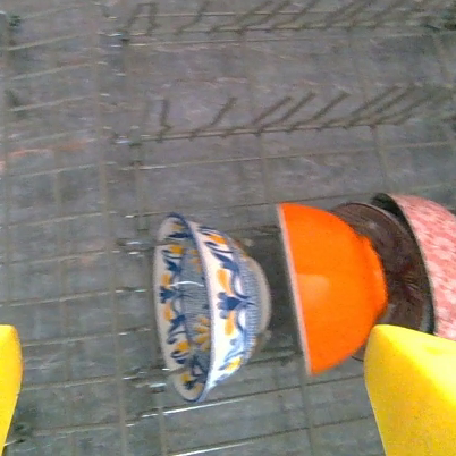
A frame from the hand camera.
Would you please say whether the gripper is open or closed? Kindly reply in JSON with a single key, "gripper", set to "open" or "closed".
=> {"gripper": "open"}
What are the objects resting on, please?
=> A wire dish rack
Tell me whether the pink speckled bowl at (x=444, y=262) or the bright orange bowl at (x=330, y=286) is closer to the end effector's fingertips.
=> The bright orange bowl
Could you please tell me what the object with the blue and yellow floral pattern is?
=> A bowl
